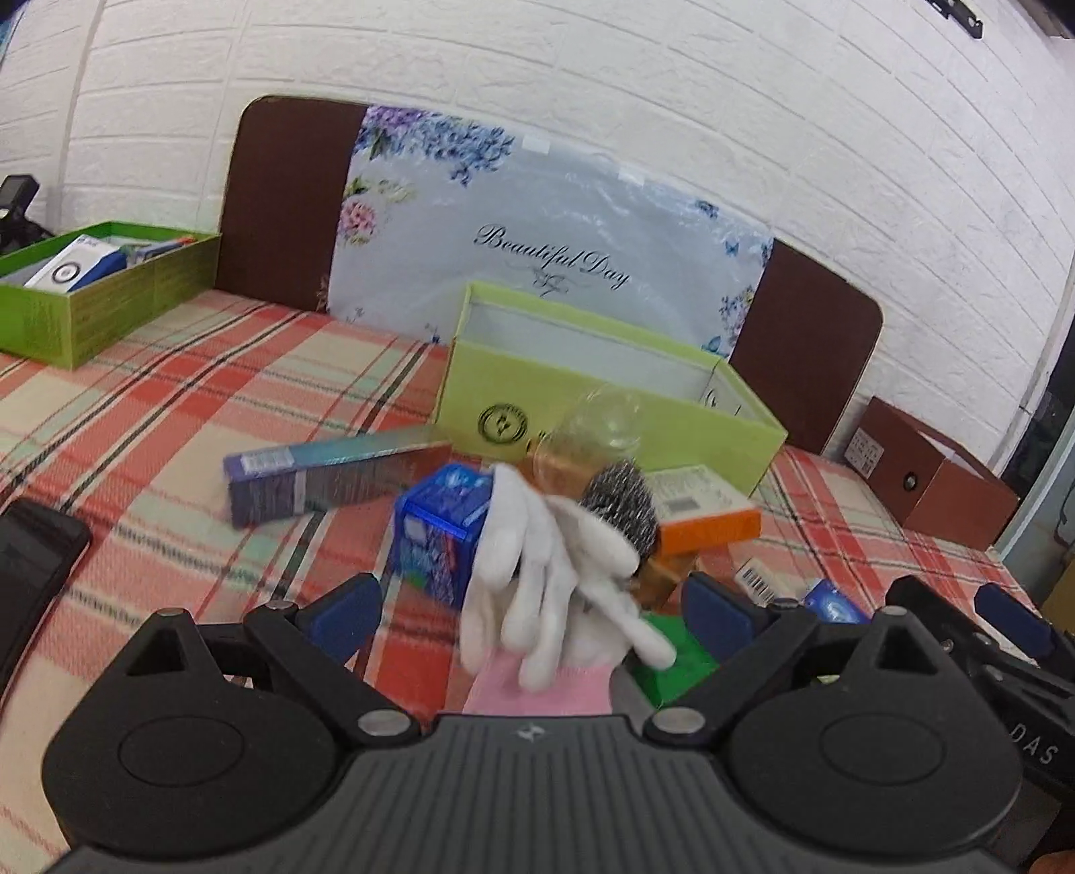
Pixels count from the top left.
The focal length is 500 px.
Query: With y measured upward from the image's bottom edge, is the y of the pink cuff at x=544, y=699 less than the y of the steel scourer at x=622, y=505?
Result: yes
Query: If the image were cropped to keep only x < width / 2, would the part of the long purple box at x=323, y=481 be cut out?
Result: no
